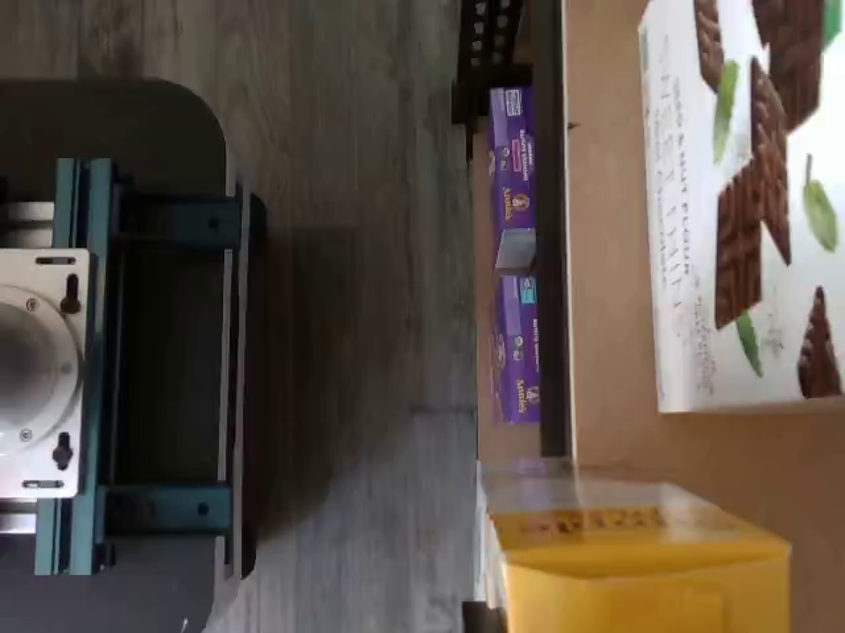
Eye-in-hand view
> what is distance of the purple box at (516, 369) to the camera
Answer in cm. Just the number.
73.0
